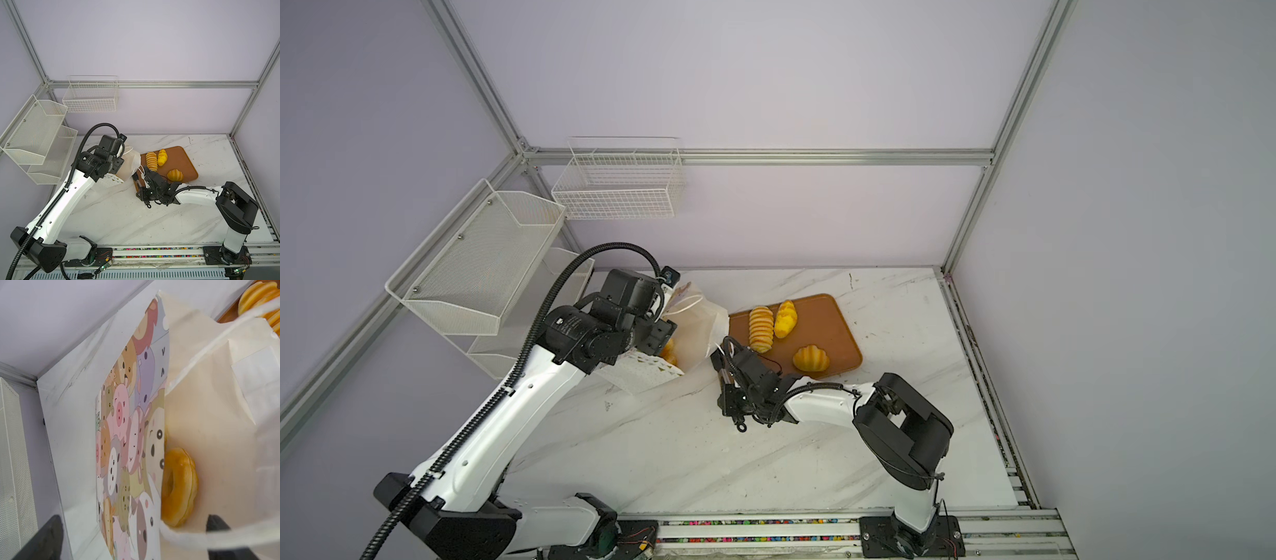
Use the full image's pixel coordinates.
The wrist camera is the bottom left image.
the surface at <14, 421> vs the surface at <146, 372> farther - the surface at <14, 421>
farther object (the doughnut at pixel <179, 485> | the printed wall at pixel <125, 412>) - the doughnut
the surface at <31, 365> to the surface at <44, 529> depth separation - 50 cm
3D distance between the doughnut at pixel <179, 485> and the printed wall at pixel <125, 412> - 14 cm
